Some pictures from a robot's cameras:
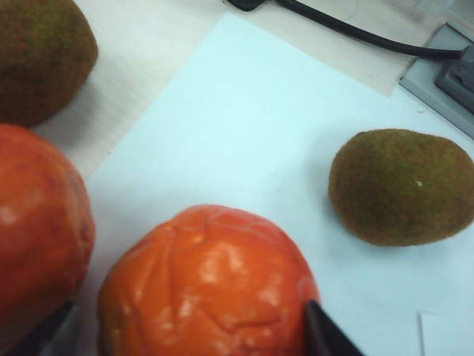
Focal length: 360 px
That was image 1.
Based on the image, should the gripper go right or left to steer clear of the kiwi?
left
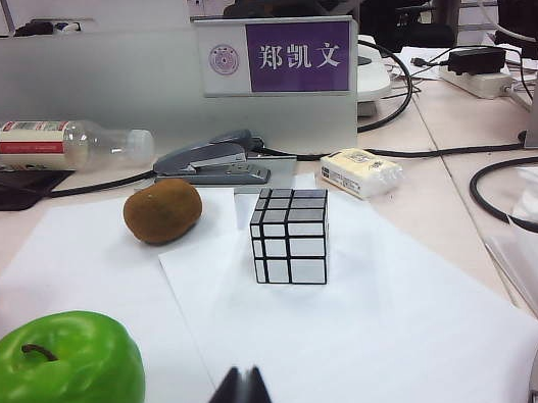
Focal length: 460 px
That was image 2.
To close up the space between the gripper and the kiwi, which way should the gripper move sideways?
left
